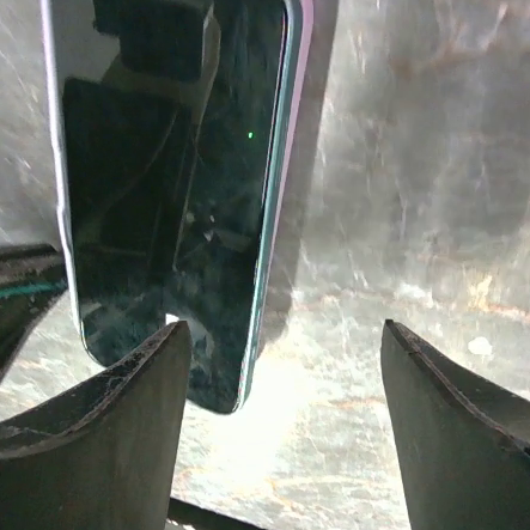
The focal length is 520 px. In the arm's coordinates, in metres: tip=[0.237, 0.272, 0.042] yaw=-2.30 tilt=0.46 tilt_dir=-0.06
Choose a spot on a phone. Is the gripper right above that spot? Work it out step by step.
Phone: at (176, 58)
Where the gripper would land: (315, 276)
Offset right in the image ≈ -0.036 m
Offset up in the image ≈ 0.071 m
Image right, in the arm's axes = (cos(yaw), sin(yaw)) = (cos(-2.30), sin(-2.30)) = (-0.666, -0.746)
Image up, in the arm's axes = (-sin(yaw), cos(yaw)) = (0.746, -0.666)
Move = offset right · image right + offset up · image up = -0.036 · (-0.666, -0.746) + 0.071 · (0.746, -0.666) = (0.077, -0.020) m
Target = tip + move = (0.237, 0.272) + (0.077, -0.020) = (0.314, 0.252) m
Distance to move = √(0.077² + (-0.020)²) = 0.080 m
Lined up (within 0.02 m)? 0.080 ≥ 0.02, so no
